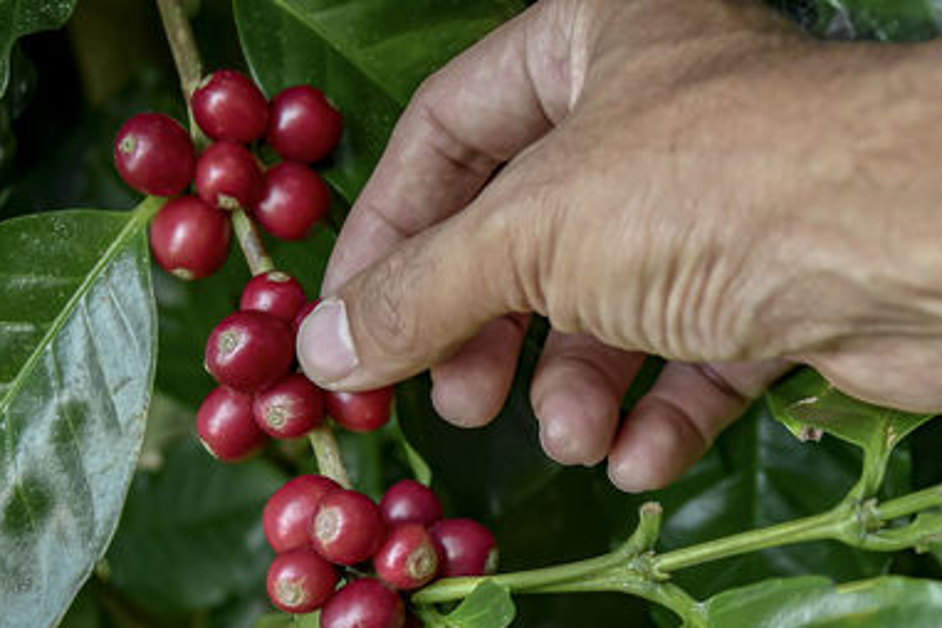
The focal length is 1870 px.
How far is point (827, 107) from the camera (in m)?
0.27
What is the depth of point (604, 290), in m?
0.29
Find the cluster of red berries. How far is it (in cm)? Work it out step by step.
Location: (377, 542)
Edges: (268, 540), (493, 572)
Span in the image = sqrt((493 - 268)^2 + (572 - 540)^2) = 227 px
Real span: about 3.8 cm
Distance from the camera = focal length * real span / span in the image = 1870 * 3.8 / 227 = 31.3 cm
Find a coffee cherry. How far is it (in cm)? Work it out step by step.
Location: (248, 349)
Edges: (203, 362), (292, 342)
Span in the image = sqrt((292 - 203)^2 + (362 - 342)^2) = 91 px
Real span: about 1.5 cm
Distance from the camera = focal length * real span / span in the image = 1870 * 1.5 / 91 = 30.8 cm
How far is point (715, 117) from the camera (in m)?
0.28
